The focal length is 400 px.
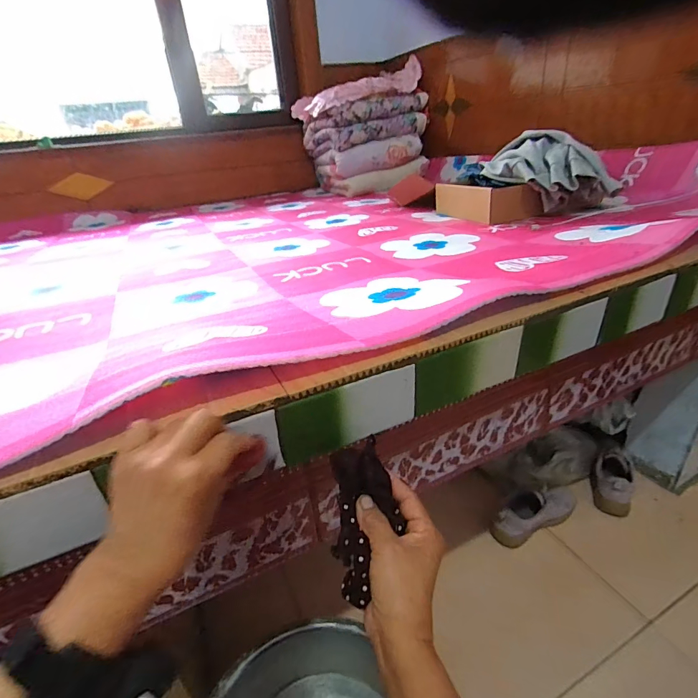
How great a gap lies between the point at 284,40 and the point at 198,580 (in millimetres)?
2253

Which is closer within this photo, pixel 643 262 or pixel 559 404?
pixel 643 262

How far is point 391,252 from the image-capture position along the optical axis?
2.848ft

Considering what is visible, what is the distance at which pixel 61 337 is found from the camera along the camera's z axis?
1.893ft

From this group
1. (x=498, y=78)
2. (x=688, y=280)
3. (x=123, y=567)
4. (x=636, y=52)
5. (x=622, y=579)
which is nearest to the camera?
(x=123, y=567)

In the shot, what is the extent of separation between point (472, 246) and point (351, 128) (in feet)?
3.856

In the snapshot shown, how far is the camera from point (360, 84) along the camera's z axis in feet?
5.978

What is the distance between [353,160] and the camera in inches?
69.85

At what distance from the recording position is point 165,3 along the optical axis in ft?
5.215

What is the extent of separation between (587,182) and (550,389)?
621 millimetres

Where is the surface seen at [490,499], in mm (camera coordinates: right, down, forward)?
(341, 362, 969)

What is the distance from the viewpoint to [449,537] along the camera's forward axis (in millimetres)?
992

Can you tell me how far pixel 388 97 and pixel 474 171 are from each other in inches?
34.12

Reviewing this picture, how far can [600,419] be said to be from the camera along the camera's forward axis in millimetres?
1120

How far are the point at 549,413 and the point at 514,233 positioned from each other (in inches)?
17.00

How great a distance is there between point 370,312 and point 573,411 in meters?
0.407

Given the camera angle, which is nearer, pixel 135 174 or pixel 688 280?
pixel 688 280

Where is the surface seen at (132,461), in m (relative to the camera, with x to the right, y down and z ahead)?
(-0.155, 0.080, 0.288)

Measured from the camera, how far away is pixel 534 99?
4.868 ft

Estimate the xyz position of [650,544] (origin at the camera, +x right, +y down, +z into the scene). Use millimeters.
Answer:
(713, 464, 952)

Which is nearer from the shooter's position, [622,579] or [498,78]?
[622,579]

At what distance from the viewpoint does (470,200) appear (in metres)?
1.089

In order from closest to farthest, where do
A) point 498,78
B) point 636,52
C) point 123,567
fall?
point 123,567 → point 636,52 → point 498,78
